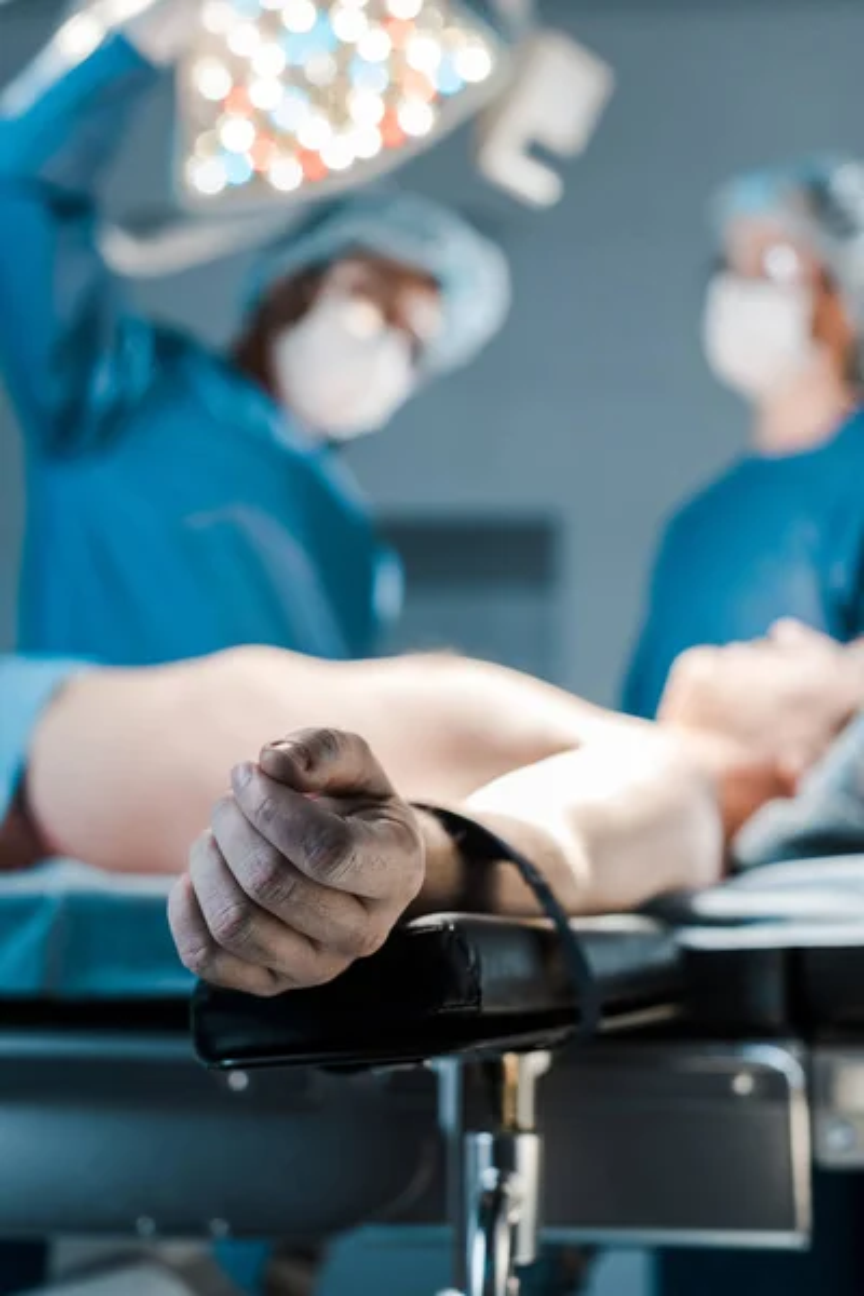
Operator: dist the spot at x=389, y=709 to the black padded armrest @ x=443, y=996, in m? Use a full sentence.
Robot: A string stretched from the spot at x=389, y=709 to the black padded armrest @ x=443, y=996 would measure 0.52 meters.
Operator: Estimate how far from the lens the black padded armrest is. Answer in m. Use a full sentence.
Robot: Measured from the camera, the black padded armrest is 1.29 meters away.
Operator: Compare the spot at x=292, y=59 with the blue surgical cap @ x=409, y=247: which one is closer to the camera? Use a full sentence.
Robot: Of the spot at x=292, y=59 and the blue surgical cap @ x=409, y=247, the one in front from the camera's view is the spot at x=292, y=59.
Operator: How far is the surgical mask @ x=344, y=368 from me, looking through this camera, in m? Use a full sentence.
Robot: Looking through the camera, the surgical mask @ x=344, y=368 is about 2.80 meters away.
Operator: Work out whether the spot at x=791, y=659 or the spot at x=387, y=264 is the more distant one. Use a full sentence.
Robot: When the spot at x=791, y=659 and the spot at x=387, y=264 are compared by camera distance, the farther is the spot at x=387, y=264.
Operator: Tell me the distance from the viewpoint to the spot at x=389, y=709. Answer in m. Use a full sentence.
Robot: From where the picture was taken, the spot at x=389, y=709 is about 1.80 meters away.
Operator: Using depth, how far is the blue surgical cap @ x=409, y=247 from the surgical mask @ x=344, y=368, in m? Use a full sentence.
Robot: The blue surgical cap @ x=409, y=247 and the surgical mask @ x=344, y=368 sit about 0.14 meters from each other.
